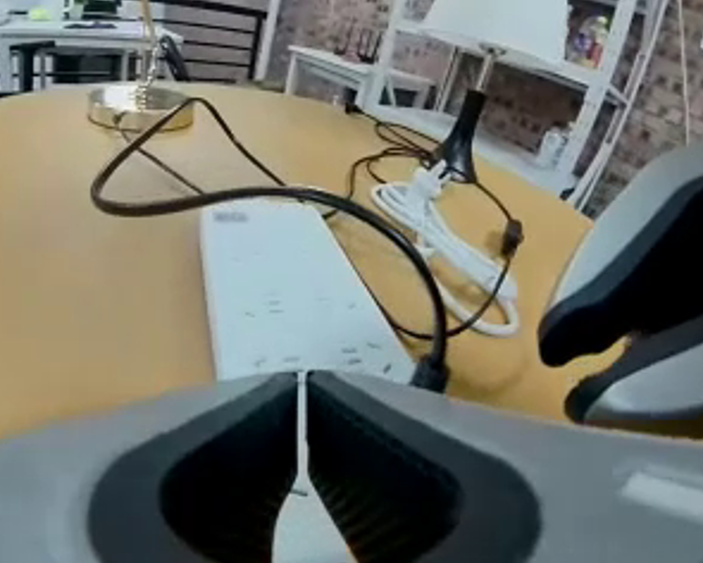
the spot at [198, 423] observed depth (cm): 7.2
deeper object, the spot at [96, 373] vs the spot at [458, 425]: spot at [96, 373]
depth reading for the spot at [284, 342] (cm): 16.9
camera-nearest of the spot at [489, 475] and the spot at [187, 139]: spot at [489, 475]
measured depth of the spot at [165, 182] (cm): 29.8
